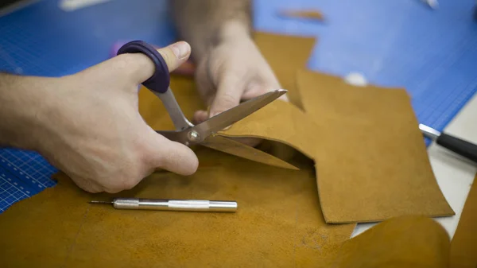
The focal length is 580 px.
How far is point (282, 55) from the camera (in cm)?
72.2
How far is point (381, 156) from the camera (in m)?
0.583
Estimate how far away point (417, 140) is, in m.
0.601
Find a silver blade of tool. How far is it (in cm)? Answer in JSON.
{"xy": [244, 151], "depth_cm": 54.3}
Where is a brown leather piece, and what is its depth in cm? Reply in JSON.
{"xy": [369, 152], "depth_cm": 58.5}
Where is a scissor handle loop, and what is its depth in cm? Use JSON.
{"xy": [159, 64], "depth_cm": 50.3}
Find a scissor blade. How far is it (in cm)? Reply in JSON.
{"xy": [235, 114], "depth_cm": 52.2}
